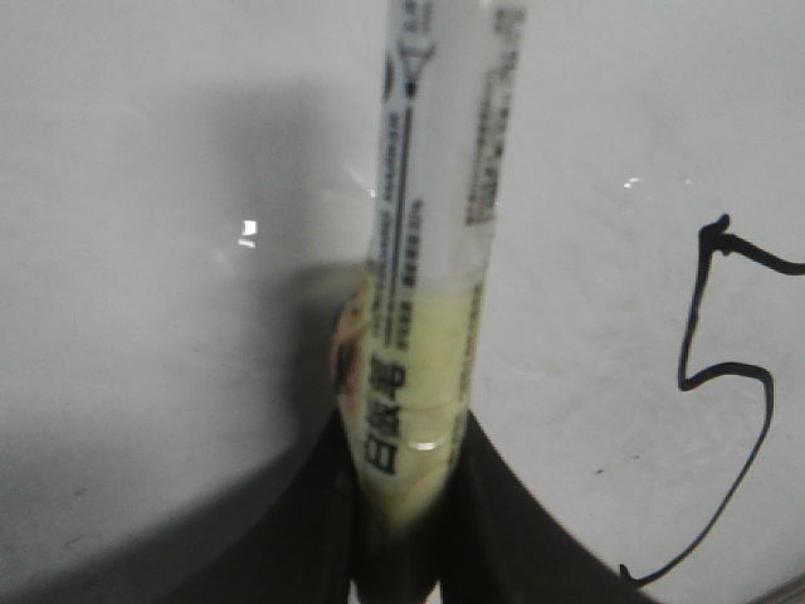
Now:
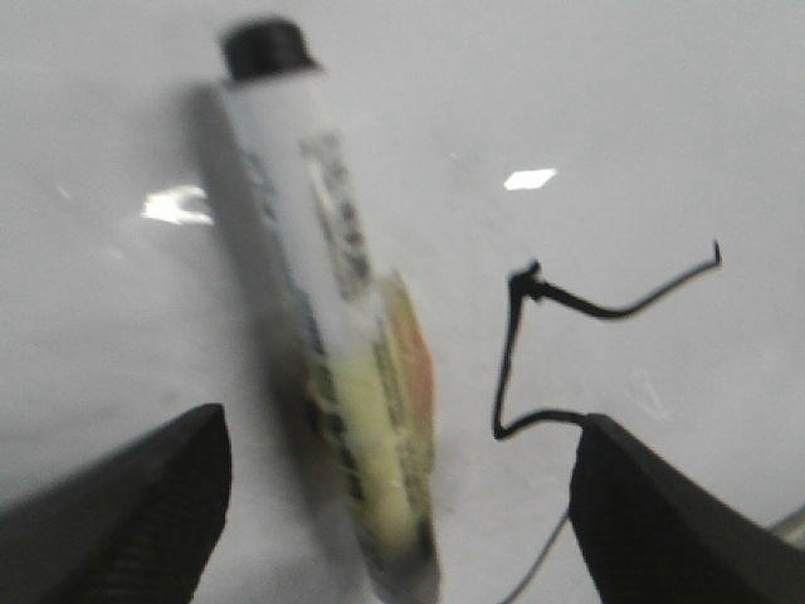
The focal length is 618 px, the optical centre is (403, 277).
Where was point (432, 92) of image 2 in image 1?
[639, 54]
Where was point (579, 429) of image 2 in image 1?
[759, 383]
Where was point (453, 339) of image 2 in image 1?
[647, 289]
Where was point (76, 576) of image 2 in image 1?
on the gripper
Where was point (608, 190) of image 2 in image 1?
[794, 145]
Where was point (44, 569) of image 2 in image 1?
on the gripper
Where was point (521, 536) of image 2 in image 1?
[700, 486]
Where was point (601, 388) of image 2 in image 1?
[781, 343]
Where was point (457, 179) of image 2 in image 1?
[657, 135]
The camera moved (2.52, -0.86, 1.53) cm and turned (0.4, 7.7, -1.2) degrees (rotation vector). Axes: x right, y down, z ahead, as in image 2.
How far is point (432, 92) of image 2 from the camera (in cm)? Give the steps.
In image 1: (639, 54)
Lens distortion: small
Corrected for the turn = (639, 54) rotated by (-0.4, -7.7, 1.2) degrees = (552, 72)
Parallax in x = 552 - 432 = 120 px
Pixels from centre = 552 - 403 = 149 px
Depth = (focal length * move right - pixels from centre * move ahead) / parallax = (618 * 2.52 - 149 * 1.53) / 120 = (1557.36 - 227.97) / 120 = 1329.39 / 120 = 11.1 cm
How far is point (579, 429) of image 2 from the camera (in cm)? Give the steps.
In image 1: (759, 383)
Lens distortion: small
Corrected for the turn = (759, 383) rotated by (-0.4, -7.7, 1.2) degrees = (654, 387)
Parallax in x = 654 - 579 = 75 px
Pixels from centre = 654 - 403 = 251 px
Depth = (focal length * move right - pixels from centre * move ahead) / parallax = (618 * 2.52 - 251 * 1.53) / 75 = (1557.36 - 384.03) / 75 = 1173.33 / 75 = 15.6 cm
